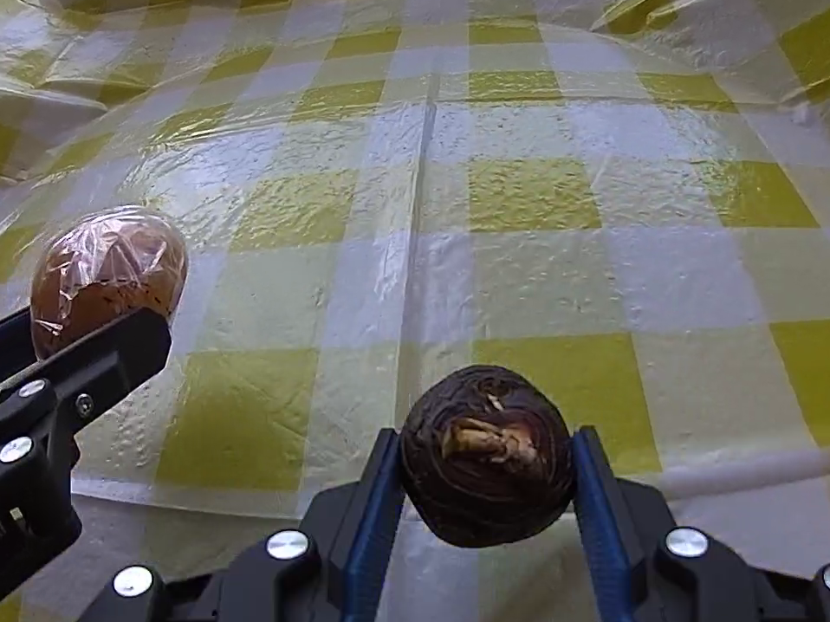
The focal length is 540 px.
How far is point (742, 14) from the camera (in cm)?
30.4
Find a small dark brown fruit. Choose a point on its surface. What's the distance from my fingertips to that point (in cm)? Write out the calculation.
Where the fingertips would meet: at (494, 461), depth ≈ 12.9 cm
Small dark brown fruit: at (486, 469), depth ≈ 10.3 cm
Ahead = object depth - fingertip depth = 10.3 - 12.9 = -2.6 cm
Right of the fingertips ≈ -0.2 cm
Down from the fingertips ≈ -0.6 cm
Total distance = sqrt(ahead^2 + right^2 + down^2) = sqrt((-2.6)^2 + (-0.2)^2 + (-0.6)^2) = 2.7 cm
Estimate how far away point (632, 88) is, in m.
0.31
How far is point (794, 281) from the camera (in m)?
0.20
